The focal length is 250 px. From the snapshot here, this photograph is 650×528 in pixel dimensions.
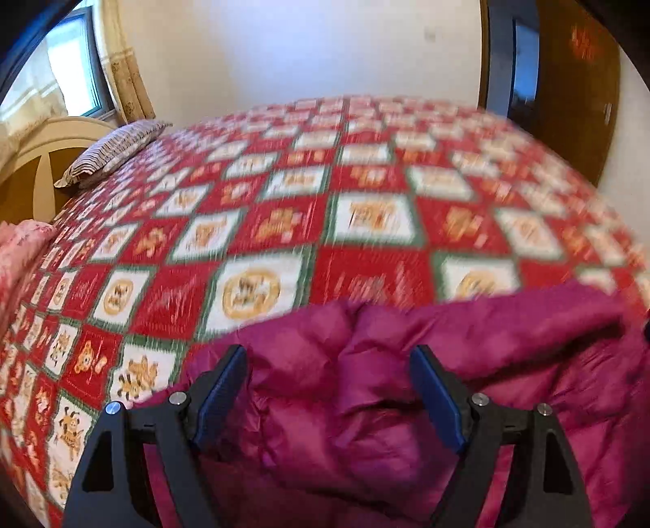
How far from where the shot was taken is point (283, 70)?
1291mm

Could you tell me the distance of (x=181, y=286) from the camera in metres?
0.222

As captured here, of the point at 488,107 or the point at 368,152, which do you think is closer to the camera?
the point at 368,152

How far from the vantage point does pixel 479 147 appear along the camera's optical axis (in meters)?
0.394

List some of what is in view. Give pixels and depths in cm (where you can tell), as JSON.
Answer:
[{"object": "pink cloth", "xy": [20, 247]}, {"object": "striped pillow", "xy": [114, 150]}, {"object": "magenta puffer jacket", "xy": [467, 365], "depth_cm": 10.5}, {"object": "wooden headboard", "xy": [36, 162]}]

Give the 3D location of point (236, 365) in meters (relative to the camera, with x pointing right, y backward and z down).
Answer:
(-0.038, -0.096, 0.036)

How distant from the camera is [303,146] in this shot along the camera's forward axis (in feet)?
1.362

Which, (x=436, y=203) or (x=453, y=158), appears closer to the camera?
(x=436, y=203)

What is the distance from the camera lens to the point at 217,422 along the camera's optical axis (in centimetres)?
7.1

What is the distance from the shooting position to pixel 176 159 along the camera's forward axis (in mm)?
523

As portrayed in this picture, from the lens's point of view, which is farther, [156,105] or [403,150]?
[156,105]

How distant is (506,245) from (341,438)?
0.237 metres

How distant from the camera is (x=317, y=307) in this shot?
0.147 meters

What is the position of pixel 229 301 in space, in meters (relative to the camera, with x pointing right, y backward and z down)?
(-0.082, -0.198, 0.019)

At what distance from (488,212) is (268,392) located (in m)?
0.292

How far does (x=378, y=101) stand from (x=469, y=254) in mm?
825

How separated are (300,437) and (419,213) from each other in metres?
0.233

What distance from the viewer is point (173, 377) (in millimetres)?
161
